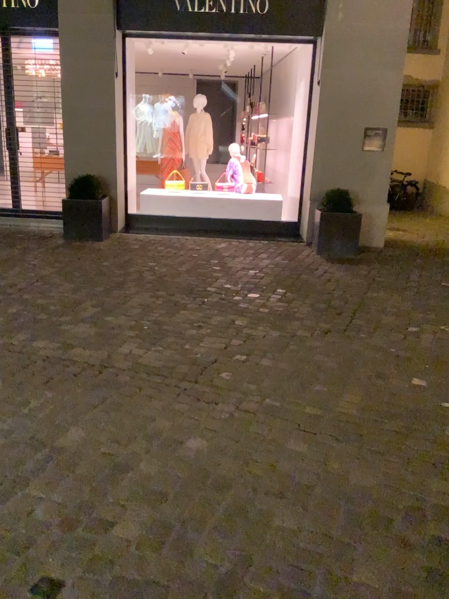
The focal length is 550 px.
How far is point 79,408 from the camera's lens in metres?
2.82

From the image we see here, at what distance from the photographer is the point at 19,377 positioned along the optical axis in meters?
3.15

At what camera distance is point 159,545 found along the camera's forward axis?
74.2 inches

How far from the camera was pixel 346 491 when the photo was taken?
2.26 meters

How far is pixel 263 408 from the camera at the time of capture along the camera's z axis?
2.94m

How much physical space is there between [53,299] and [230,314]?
4.93 feet

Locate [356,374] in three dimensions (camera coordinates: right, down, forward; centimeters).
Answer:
(81, 46, 339)

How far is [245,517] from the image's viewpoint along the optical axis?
2.06 meters

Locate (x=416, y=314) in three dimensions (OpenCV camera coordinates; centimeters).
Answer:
(155, 12, 447)

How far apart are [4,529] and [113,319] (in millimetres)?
2352

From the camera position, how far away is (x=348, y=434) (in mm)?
2708

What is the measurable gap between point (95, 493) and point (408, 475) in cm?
132

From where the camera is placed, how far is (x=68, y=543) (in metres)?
1.87

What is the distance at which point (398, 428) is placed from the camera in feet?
9.09

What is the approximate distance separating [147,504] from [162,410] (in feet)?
2.57

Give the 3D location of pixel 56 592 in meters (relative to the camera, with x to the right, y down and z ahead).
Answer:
(-0.51, 0.89, 1.67)

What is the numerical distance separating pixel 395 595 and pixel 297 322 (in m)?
2.62

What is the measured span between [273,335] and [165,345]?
2.64ft
